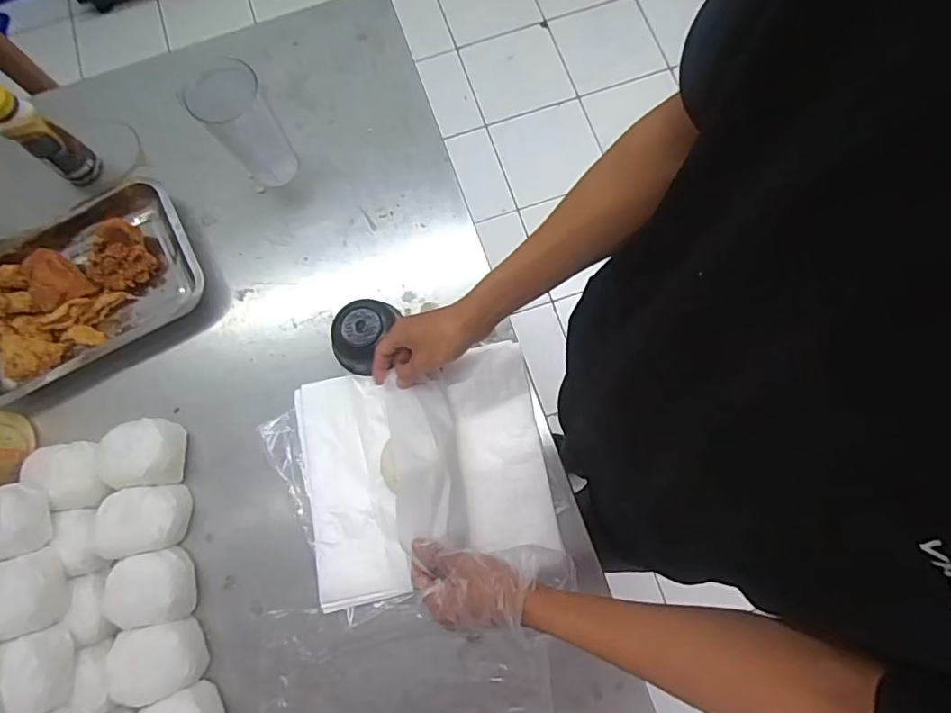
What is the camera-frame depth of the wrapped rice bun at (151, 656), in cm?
56.4
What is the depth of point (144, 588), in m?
0.549
